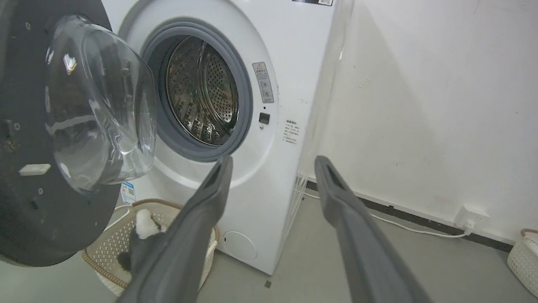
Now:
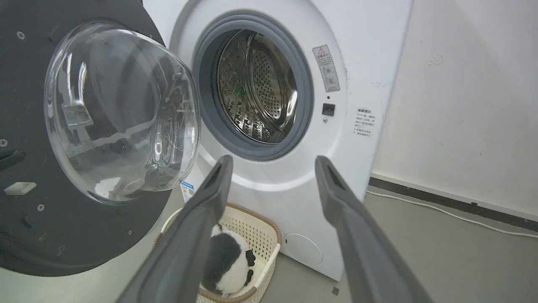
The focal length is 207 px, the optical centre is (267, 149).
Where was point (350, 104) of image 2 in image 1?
[281, 116]
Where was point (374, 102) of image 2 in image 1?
[299, 115]
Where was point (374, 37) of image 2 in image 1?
[299, 62]
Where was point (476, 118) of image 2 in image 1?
[393, 135]
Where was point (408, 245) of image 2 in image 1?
[336, 242]
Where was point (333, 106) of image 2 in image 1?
[268, 115]
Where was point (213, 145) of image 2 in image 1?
[160, 144]
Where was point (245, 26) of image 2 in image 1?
[193, 33]
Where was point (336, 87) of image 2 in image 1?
[271, 99]
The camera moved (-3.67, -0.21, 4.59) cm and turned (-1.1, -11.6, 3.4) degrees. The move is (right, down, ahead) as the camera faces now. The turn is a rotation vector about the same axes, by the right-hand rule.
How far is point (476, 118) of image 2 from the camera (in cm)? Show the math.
Match in image 1: (393, 135)
Lens distortion: too large to triangulate
Depth ≈ 65.8 cm
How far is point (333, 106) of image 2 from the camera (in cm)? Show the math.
Match in image 1: (268, 115)
Lens distortion: small
With the camera's turn undone = (268, 115) rotated by (1.1, 11.6, -3.4) degrees = (308, 109)
Parallax in x = 308 − 333 = -25 px
Pixels from centre = 308 − 267 = 41 px
Depth = (focal length × move right − pixels from centre × move ahead) / parallax = (207 × (-3.67) − 41 × 4.59) / (-25) = (-759.69 − 188.19) / (-25) = -947.88 / (-25) = 37.9 cm
